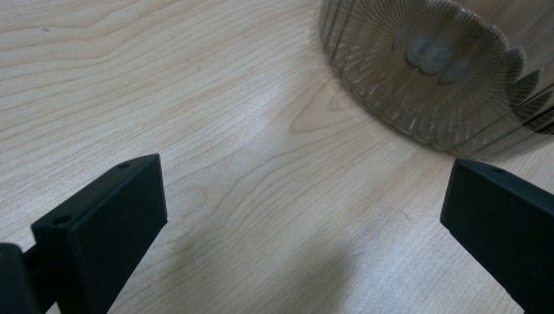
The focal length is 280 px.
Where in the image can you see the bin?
[431, 72]

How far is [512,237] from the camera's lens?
0.07 m

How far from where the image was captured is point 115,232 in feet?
0.22

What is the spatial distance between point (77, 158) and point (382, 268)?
0.14 meters

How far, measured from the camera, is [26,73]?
135 mm

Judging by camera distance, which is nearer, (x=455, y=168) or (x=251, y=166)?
(x=455, y=168)

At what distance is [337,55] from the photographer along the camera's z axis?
0.539 ft

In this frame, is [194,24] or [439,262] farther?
[194,24]

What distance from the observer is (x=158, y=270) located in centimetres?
10.4

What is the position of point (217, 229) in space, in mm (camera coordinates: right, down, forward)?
(-24, 29, 115)

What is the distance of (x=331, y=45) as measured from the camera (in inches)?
6.59

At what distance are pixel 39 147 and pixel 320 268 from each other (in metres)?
0.13

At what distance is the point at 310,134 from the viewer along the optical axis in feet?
0.48

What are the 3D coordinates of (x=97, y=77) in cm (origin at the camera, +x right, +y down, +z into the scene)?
(-9.0, -4.0, 14.0)

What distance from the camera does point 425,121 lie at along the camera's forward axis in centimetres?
14.5

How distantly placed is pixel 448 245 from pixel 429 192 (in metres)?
0.03

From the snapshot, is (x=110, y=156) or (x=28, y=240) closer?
(x=28, y=240)

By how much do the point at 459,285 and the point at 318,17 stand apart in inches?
7.03
